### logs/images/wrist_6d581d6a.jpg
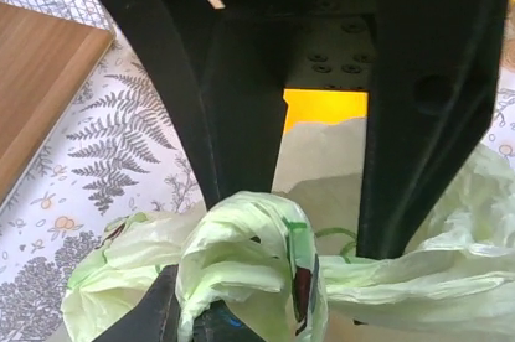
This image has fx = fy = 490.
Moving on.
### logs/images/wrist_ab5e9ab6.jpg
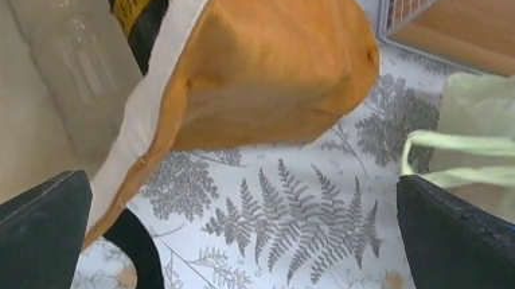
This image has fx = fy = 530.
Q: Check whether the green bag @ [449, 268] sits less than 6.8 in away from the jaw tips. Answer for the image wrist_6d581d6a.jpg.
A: Yes
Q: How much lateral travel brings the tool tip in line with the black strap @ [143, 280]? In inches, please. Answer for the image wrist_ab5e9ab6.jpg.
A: Left: 3 in
